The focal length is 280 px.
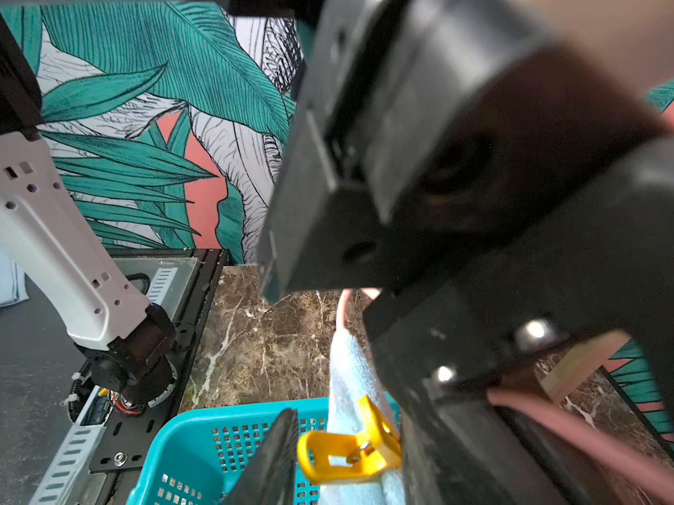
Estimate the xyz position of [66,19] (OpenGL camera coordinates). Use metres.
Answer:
(-0.384, 0.310, -0.423)

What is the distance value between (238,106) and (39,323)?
486 mm

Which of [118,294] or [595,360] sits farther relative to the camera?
[118,294]

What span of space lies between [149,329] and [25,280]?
440 mm

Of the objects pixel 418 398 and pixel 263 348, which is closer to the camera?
pixel 418 398

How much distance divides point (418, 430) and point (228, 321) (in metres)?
0.509

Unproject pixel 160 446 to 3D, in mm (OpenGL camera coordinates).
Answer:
(-172, -177, -277)

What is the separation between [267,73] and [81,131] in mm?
340

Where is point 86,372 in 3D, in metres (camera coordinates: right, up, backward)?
(-0.372, -0.166, -0.427)

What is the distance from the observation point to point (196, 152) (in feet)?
1.775

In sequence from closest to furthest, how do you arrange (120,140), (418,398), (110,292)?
(418,398)
(110,292)
(120,140)

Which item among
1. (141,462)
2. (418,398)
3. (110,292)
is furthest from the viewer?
(141,462)

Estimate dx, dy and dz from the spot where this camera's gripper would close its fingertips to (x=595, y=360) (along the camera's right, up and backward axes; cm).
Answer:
(23.5, -4.0, -15.8)

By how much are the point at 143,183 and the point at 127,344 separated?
36.3 centimetres

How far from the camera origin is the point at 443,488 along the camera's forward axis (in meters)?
0.058

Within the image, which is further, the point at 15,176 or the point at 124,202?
the point at 124,202

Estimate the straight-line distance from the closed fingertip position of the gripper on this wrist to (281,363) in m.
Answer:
0.400

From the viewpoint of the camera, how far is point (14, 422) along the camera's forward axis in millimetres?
382

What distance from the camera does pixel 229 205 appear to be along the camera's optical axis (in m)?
0.611

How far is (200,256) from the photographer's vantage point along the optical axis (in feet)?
2.142

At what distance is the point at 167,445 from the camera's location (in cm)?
28.2

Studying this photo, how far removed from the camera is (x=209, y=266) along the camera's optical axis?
631 millimetres

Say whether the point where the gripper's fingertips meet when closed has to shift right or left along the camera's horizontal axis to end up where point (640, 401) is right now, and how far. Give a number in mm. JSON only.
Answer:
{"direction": "right", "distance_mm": 499}

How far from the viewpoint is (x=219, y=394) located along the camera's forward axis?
1.385 ft

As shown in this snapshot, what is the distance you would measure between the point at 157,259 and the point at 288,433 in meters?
0.674

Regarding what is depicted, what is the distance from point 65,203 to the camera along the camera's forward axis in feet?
0.885

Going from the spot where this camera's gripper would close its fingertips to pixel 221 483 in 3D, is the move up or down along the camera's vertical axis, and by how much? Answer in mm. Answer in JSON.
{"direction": "down", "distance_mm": 205}
